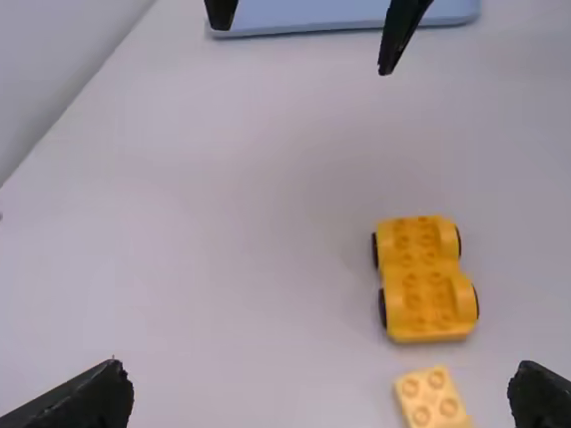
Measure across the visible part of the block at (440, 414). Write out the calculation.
Actual size ~ 3.4 cm
Opposite edges: (404, 427), (463, 406)
Size in pixels = sqrt((463 - 404)**2 + (427 - 406)**2) = 63 px
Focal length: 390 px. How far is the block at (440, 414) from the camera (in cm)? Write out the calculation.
Depth = focal length * actual size / size in pixels = 390 * 3.4 / 63 = 21.0 cm
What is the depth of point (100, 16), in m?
0.579
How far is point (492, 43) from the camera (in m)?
0.450
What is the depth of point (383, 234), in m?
0.275
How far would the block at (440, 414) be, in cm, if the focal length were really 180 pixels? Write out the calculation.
Depth = focal length * actual size / size in pixels = 180 * 3.4 / 63 = 9.7 cm
